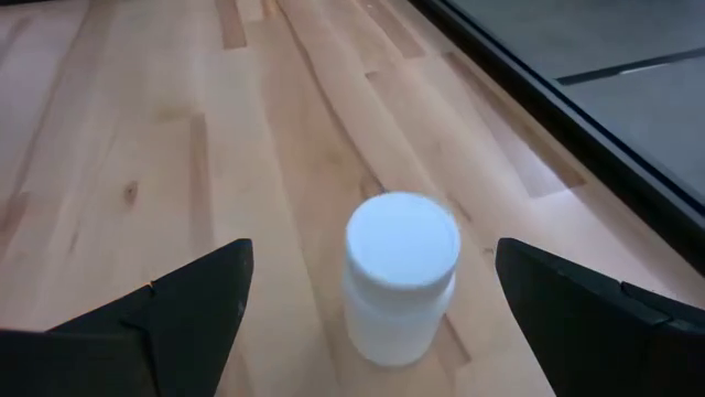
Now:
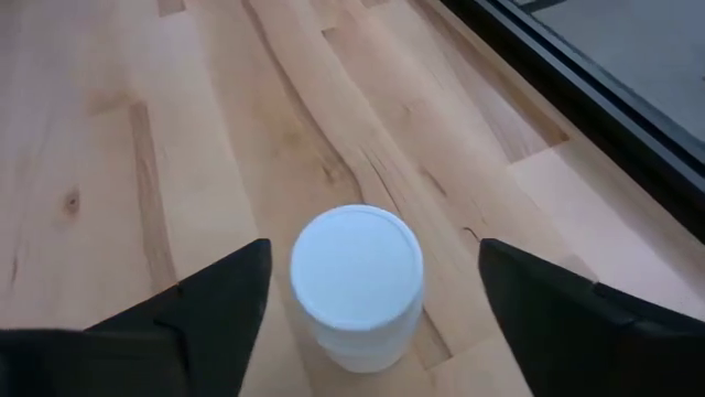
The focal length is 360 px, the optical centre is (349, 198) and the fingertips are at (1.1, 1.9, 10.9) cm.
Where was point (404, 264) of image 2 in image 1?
[444, 240]
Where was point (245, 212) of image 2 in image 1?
[285, 216]
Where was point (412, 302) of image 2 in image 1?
[445, 276]
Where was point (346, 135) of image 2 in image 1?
[382, 160]
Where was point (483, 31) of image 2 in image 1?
[511, 88]
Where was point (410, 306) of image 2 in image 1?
[443, 279]
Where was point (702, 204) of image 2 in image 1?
[702, 241]
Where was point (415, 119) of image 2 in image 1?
[446, 155]
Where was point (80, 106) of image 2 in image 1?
[147, 114]
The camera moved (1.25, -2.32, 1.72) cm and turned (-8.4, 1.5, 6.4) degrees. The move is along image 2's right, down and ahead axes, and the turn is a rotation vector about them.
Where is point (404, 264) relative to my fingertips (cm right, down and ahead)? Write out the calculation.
Same point in image 1: (444, 240)
Lens distortion: small
Without the rotation = (444, 240) rotated by (8.4, -1.5, -6.4) degrees = (435, 177)
Disparity in y = 177 - 264 = -87 px
Pixels from centre = 177 - 198 = -21 px
Depth = (focal length * move down - pixels from centre * move ahead) / disparity = (360 * (-2.32) - (-21) * 1.72) / (-87) = (-835.2 - (-36.12)) / (-87) = -799.08 / (-87) = 9.2 cm
Right of the camera = (x - centre x) * depth / focal length = (404 - 349) * 9.2 / 360 = 1.4 cm
Down from the camera = (y - centre y) * depth / focal length = (264 - 198) * 9.2 / 360 = 1.7 cm
From the fingertips = (right, down, depth) - fingertips = (1.4, 1.7, 9.2) - (1.1, 1.9, 10.9) = (0.3, -0.2, -1.7) cm
Between the fingers? yes
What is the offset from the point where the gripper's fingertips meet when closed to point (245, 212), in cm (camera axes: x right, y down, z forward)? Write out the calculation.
Same point in image 1: (285, 216)
Lens distortion: small
Without the rotation = (285, 216) rotated by (8.4, -1.5, -6.4) degrees = (275, 171)
Disparity in y = 171 - 212 = -41 px
Pixels from centre = 171 - 198 = -27 px
Depth = (focal length * move down - pixels from centre * move ahead) / disparity = (360 * (-2.32) - (-27) * 1.72) / (-41) = (-835.2 - (-46.44)) / (-41) = -788.76 / (-41) = 19.2 cm
Right of the camera = (x - centre x) * depth / focal length = (245 - 349) * 19.2 / 360 = -5.5 cm
Down from the camera = (y - centre y) * depth / focal length = (212 - 198) * 19.2 / 360 = 0.7 cm
From the fingertips = (right, down, depth) - fingertips = (-5.5, 0.7, 19.2) - (1.1, 1.9, 10.9) = (-6.6, -1.2, 8.3) cm
Between the fingers? no
